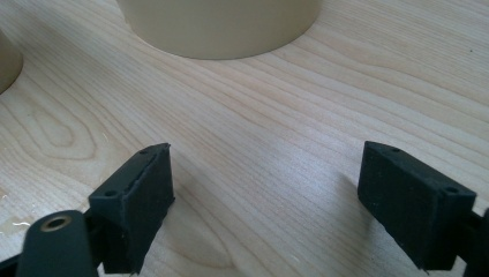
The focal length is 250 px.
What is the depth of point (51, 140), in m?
0.115
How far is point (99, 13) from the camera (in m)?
0.160
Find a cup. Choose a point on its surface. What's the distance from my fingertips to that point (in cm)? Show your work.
Where the fingertips would meet: at (263, 157), depth ≈ 11.2 cm
Cup: at (198, 29), depth ≈ 12.2 cm
Forward = object depth − fingertip depth = 12.2 − 11.2 = 1.0 cm
Right of the fingertips ≈ -3.1 cm
Down from the fingertips ≈ -6.2 cm
Distance = √(forward² + right² + down²) = √(1.0² + (-3.1)² + (-6.2)²) = 7.0 cm
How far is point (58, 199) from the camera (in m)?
0.102
